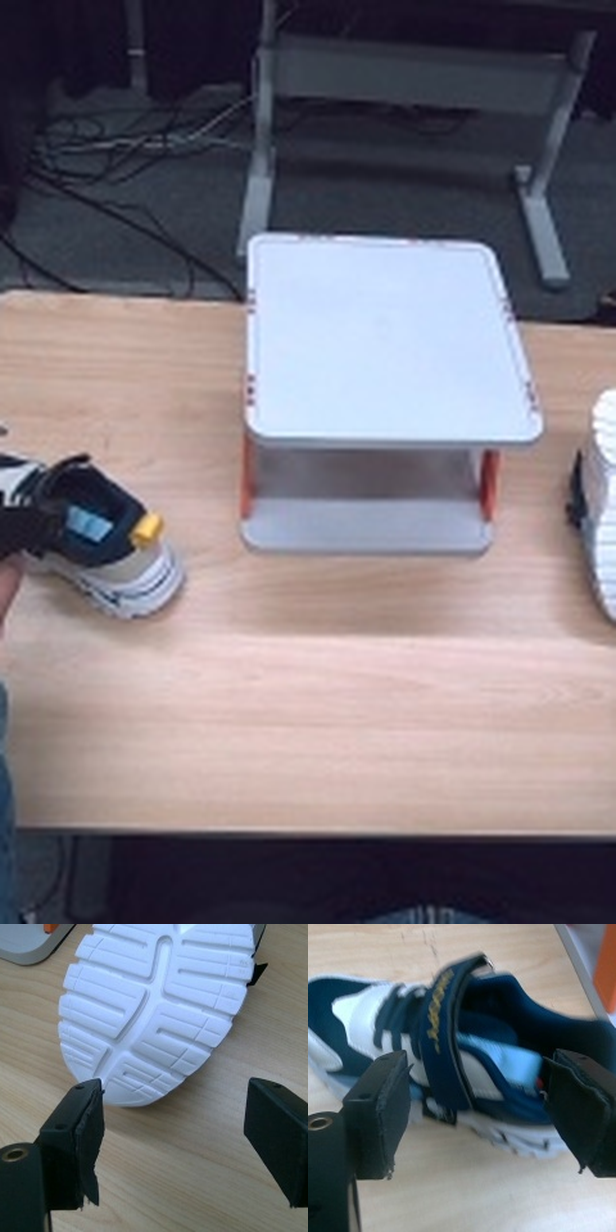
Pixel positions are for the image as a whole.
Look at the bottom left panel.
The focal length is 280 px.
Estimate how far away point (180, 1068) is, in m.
0.146
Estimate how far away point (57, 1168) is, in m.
0.071
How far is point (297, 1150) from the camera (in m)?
0.073
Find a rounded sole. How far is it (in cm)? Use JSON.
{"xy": [158, 1001], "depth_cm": 14.9}
